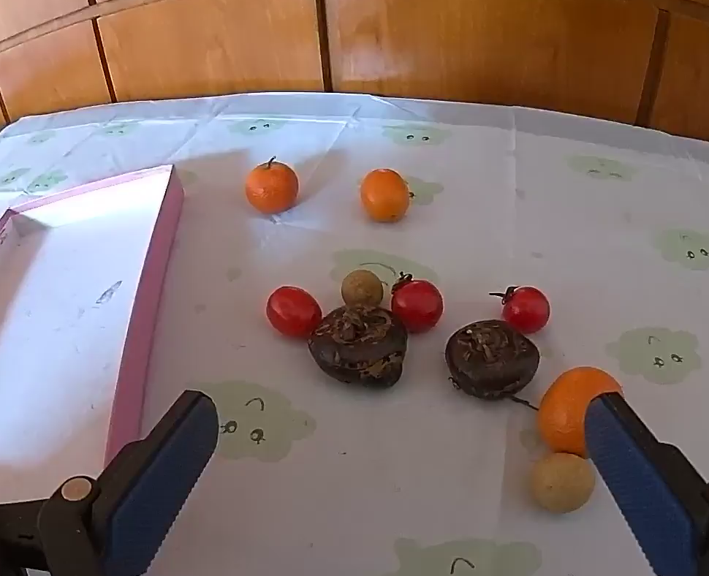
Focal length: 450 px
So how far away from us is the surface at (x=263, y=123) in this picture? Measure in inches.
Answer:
17.8 inches
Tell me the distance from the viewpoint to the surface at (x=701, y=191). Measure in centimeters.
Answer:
32.2 centimeters
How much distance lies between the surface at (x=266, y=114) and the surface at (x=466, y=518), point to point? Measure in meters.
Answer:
0.441 meters
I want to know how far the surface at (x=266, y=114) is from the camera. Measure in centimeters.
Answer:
46.7 centimeters
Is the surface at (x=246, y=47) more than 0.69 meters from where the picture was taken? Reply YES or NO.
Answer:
NO
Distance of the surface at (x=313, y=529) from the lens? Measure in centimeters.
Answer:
17.2 centimeters
